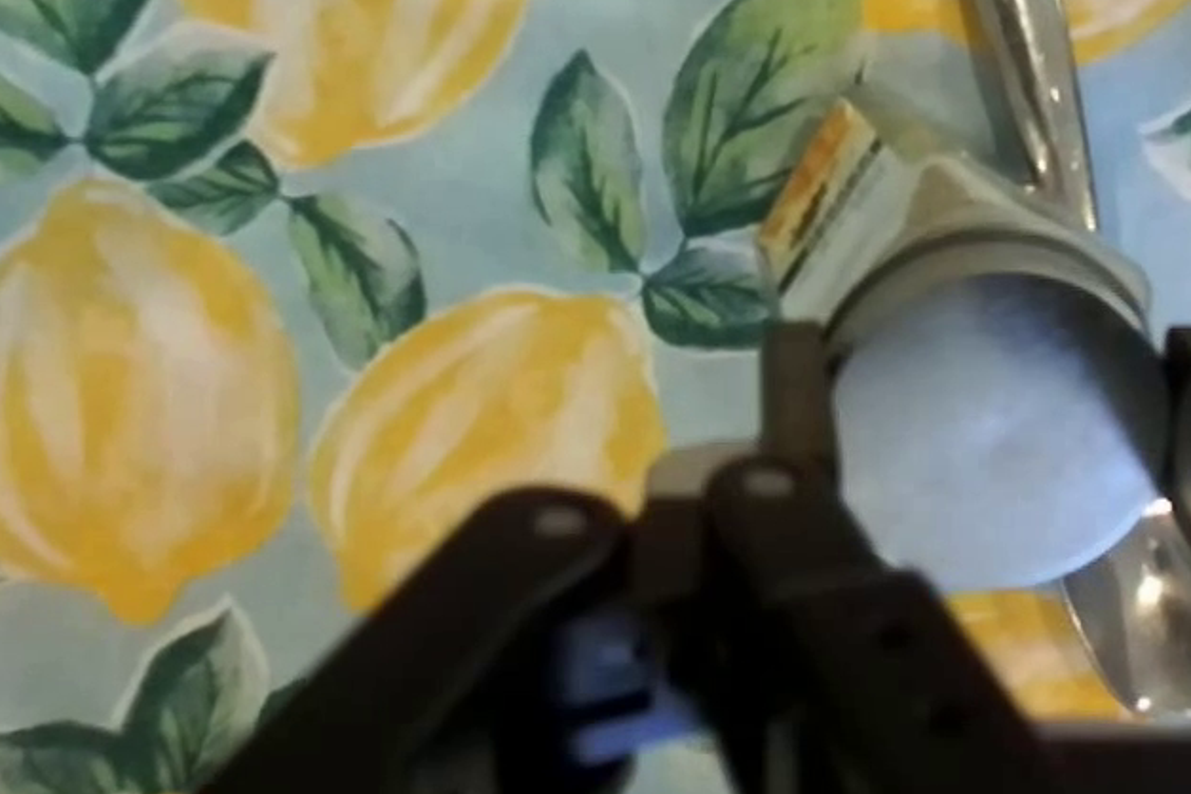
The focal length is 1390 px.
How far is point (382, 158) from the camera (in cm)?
26.8
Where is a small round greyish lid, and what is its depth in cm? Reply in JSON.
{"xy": [996, 397], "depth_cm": 17.1}
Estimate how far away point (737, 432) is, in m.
0.286
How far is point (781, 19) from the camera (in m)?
0.266
